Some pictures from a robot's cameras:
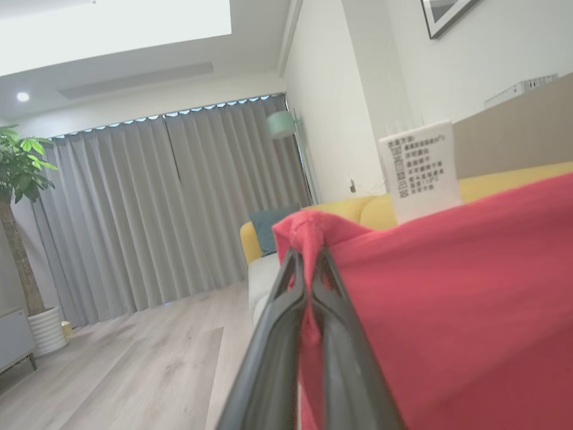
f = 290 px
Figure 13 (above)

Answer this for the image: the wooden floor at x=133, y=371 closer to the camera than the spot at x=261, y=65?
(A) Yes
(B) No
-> A
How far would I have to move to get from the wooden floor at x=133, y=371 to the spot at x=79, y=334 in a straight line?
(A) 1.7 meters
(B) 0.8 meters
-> A
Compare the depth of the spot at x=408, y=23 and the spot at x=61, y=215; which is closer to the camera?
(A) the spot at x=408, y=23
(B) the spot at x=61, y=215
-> A
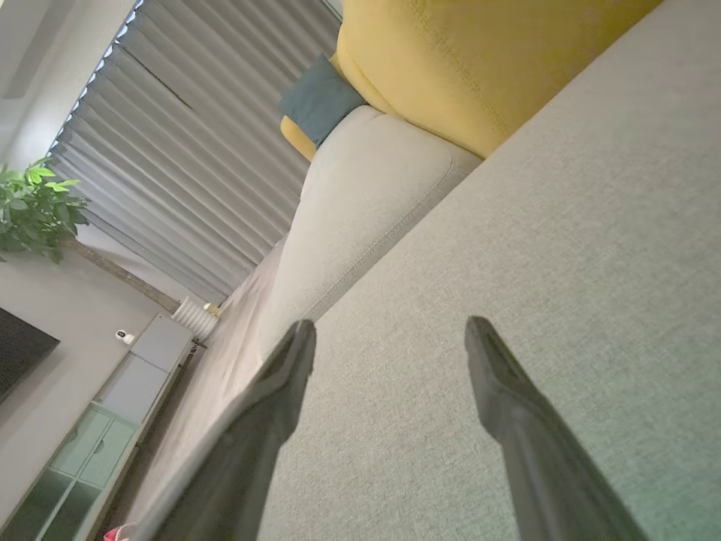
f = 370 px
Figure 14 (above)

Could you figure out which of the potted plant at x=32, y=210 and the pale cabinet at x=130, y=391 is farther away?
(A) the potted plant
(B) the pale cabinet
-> A
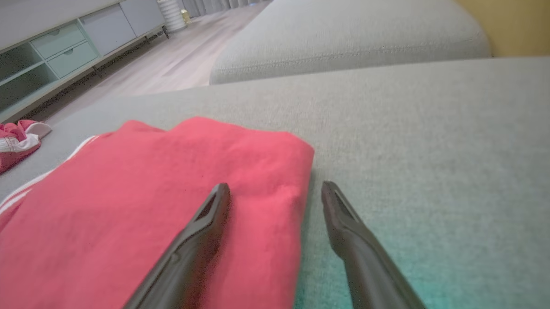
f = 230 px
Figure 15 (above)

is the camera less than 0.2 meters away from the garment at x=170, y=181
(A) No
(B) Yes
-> B
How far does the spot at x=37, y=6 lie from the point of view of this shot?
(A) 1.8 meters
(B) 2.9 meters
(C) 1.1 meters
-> A
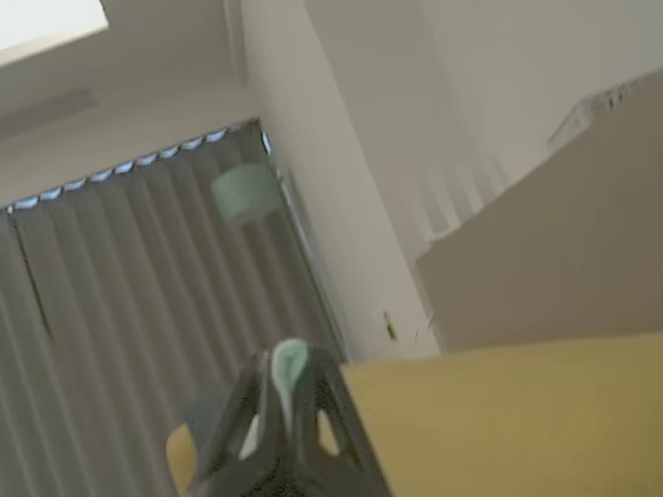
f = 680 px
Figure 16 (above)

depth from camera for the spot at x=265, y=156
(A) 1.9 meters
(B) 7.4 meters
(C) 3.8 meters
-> C
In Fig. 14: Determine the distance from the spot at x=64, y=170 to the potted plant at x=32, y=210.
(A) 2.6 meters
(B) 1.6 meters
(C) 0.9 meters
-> C
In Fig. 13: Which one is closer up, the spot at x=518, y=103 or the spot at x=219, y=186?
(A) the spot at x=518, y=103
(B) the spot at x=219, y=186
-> A
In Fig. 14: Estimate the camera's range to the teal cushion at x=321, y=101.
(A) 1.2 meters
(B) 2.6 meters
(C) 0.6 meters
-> B
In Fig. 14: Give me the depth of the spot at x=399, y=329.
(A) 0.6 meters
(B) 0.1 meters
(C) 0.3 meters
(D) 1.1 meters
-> C
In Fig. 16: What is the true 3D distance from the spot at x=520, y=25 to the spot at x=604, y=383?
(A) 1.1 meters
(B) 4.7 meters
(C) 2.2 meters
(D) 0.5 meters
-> A
